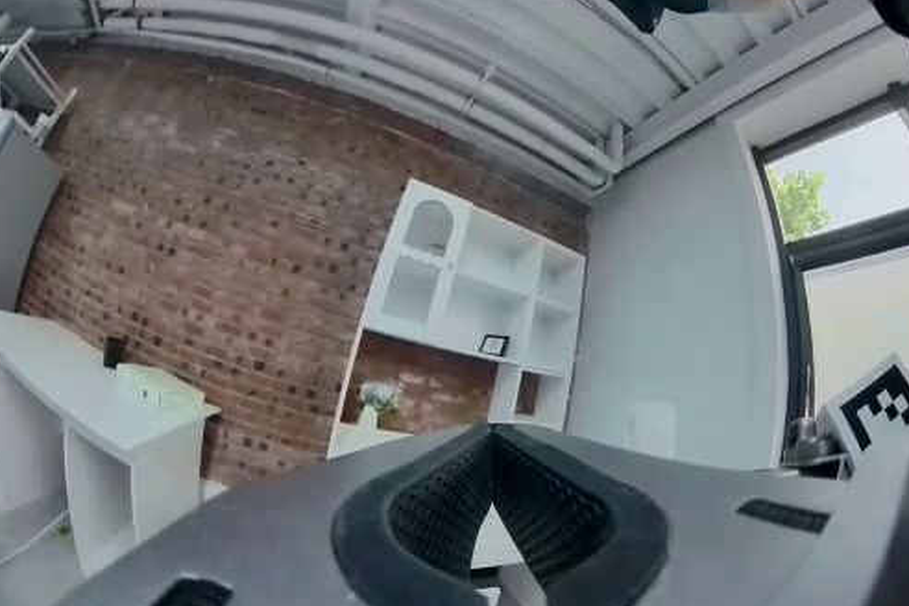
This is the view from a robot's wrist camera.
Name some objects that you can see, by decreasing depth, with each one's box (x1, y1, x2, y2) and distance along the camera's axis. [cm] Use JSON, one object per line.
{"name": "black picture frame", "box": [480, 334, 510, 357], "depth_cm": 133.9}
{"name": "white shelving cabinet", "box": [334, 181, 586, 430], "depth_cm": 118.0}

